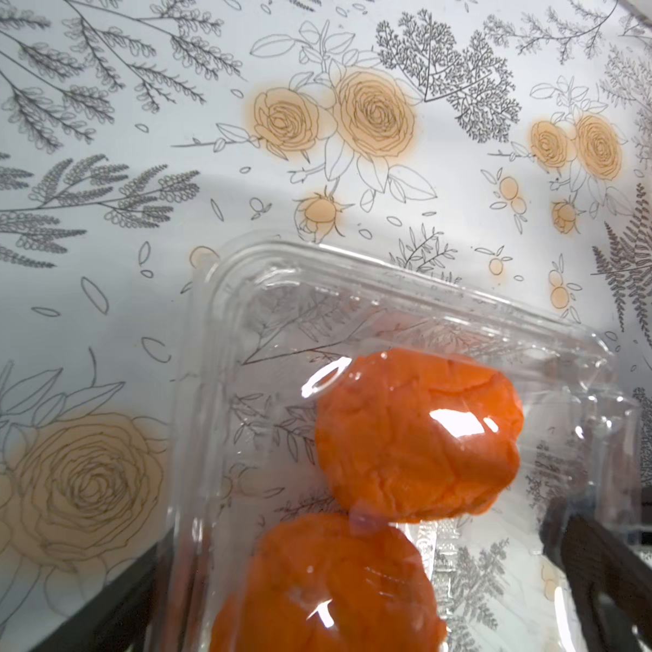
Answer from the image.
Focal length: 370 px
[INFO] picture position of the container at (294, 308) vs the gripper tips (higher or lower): higher
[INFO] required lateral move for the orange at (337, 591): left
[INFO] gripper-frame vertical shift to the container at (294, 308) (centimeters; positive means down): -3
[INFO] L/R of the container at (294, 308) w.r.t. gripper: left
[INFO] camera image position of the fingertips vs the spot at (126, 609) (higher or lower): higher
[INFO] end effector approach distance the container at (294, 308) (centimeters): 7
